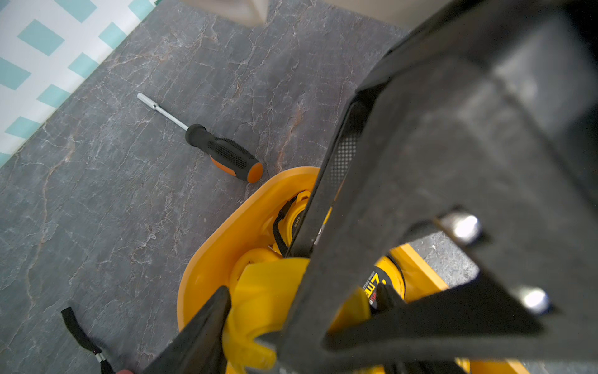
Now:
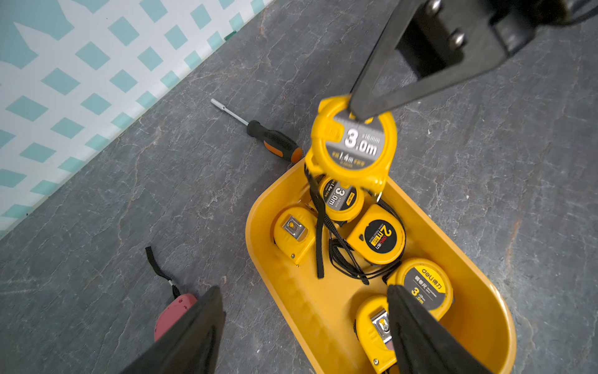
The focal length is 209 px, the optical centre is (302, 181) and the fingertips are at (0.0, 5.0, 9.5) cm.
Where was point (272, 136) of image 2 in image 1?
[218, 148]
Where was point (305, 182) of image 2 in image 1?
[269, 212]
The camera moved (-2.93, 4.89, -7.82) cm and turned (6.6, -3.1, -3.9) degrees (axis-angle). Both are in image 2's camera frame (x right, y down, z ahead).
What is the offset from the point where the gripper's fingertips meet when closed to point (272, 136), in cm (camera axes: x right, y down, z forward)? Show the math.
In image 1: (218, 148)
Lens distortion: small
With the camera's turn undone = (218, 148) rotated by (-6.6, 3.1, 3.9) degrees = (233, 168)
Disparity in x = 233 - 272 = -39 px
Pixels from centre = 233 - 302 = -69 px
Depth = (focal length * move right - pixels from centre * move ahead) / disparity = (209 * (-2.93) - (-69) * (-7.82)) / (-39) = (-612.37 - 539.58) / (-39) = -1151.95 / (-39) = 29.5 cm
Right of the camera ~ -4.3 cm
Down from the camera ~ -6.0 cm
From the fingertips = (right, down, depth) - fingertips = (-4.3, -6.0, 29.5) - (0.0, 5.0, 9.5) = (-4.3, -11.0, 20.0) cm
Would the fingertips close on that exact spot? no
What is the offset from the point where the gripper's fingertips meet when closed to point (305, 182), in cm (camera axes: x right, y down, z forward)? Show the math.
In image 1: (269, 212)
Lens distortion: small
With the camera's turn undone = (269, 212) rotated by (-6.6, 3.1, 3.9) degrees = (277, 235)
Disparity in y = 235 - 182 = 53 px
Pixels from centre = 235 - 181 = 54 px
Depth = (focal length * move down - pixels from centre * move ahead) / disparity = (209 * 4.89 - 54 * (-7.82)) / 53 = (1022.01 - (-422.28)) / 53 = 1444.29 / 53 = 27.3 cm
Right of the camera = (x - centre x) * depth / focal length = (305 - 302) * 27.3 / 209 = 0.4 cm
Down from the camera = (y - centre y) * depth / focal length = (182 - 181) * 27.3 / 209 = 0.1 cm
From the fingertips = (right, down, depth) - fingertips = (0.4, 0.1, 27.3) - (0.0, 5.0, 9.5) = (0.4, -4.9, 17.8) cm
Would the fingertips close on that exact spot? no
